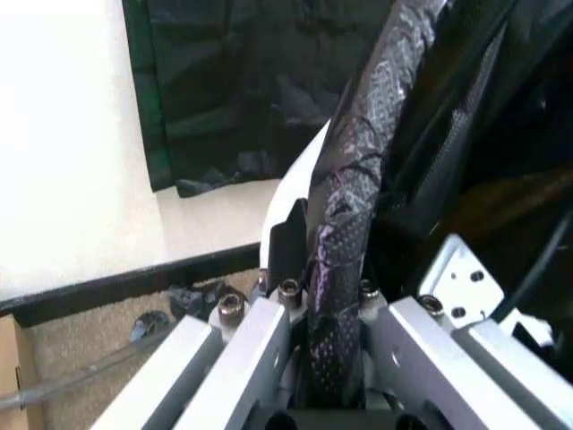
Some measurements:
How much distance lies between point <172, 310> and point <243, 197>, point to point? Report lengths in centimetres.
19.9 cm
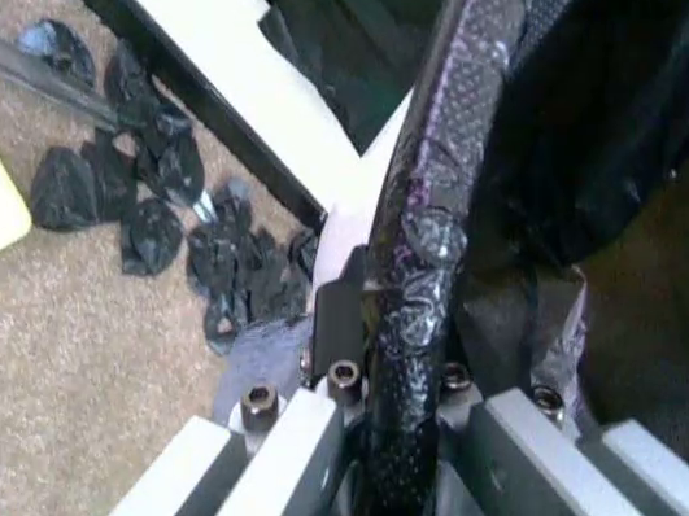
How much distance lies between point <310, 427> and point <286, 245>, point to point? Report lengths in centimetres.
56.7 cm
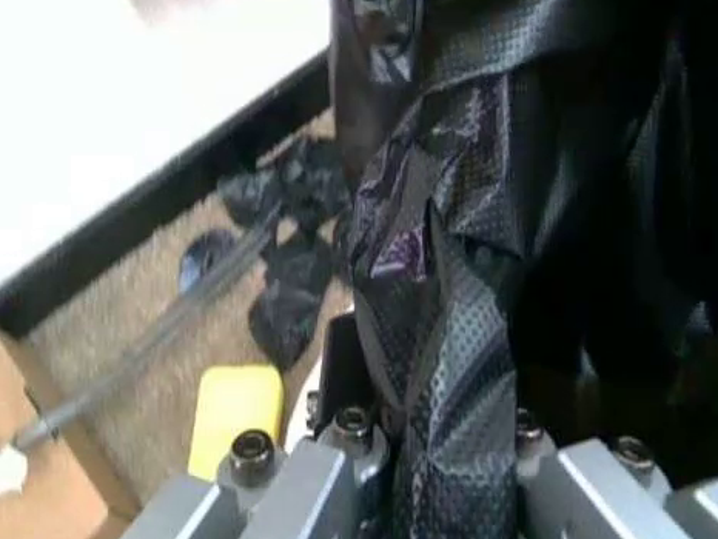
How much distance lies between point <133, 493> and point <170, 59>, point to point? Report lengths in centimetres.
26.9 cm
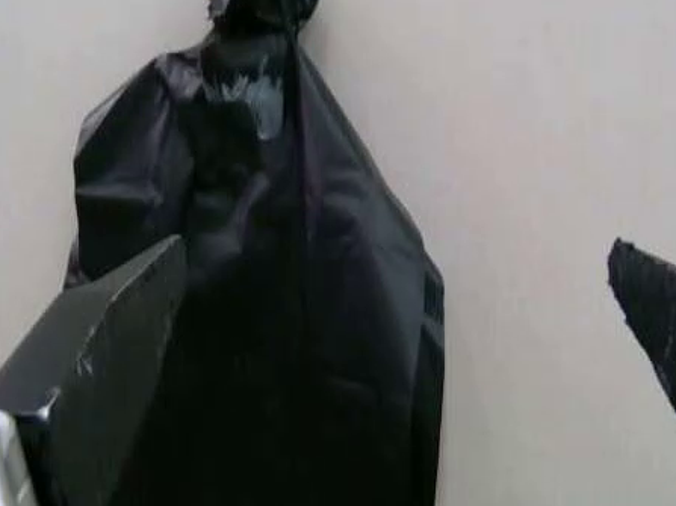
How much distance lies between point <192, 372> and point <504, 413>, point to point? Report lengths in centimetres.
22.7 cm
